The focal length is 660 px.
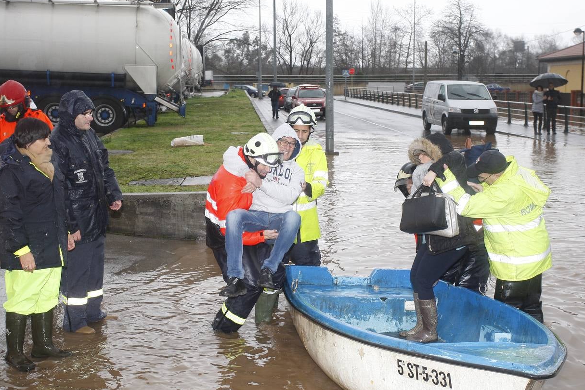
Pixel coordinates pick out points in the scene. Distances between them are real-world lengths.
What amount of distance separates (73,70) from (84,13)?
1.69 metres

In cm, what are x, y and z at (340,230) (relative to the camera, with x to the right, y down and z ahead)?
(68, 50, 940)

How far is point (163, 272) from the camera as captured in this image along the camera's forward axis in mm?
7616

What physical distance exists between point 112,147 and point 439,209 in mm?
13074

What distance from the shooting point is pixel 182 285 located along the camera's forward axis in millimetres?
7159

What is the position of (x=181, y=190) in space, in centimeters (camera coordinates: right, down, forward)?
(-161, -7, 963)

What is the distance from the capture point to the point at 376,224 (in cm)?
966

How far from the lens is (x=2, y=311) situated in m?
6.20

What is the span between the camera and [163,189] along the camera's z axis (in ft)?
31.7

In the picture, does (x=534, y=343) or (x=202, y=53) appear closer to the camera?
(x=534, y=343)

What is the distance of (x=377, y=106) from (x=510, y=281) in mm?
39627

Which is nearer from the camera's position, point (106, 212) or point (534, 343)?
point (534, 343)

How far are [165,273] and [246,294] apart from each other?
2.32m

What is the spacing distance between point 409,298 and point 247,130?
16.1 metres

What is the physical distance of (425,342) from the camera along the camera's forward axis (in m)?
4.74

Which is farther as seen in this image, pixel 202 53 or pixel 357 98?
pixel 357 98

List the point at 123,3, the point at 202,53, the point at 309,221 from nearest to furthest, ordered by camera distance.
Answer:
the point at 309,221 < the point at 123,3 < the point at 202,53

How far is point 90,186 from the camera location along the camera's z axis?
18.9ft

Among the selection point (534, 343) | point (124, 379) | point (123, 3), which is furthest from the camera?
point (123, 3)

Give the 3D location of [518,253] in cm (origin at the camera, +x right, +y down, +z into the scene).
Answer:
(165, 42, 481)

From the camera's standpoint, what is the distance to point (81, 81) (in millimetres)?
19795

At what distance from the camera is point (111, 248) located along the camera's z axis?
8.58m

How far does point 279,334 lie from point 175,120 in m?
21.6
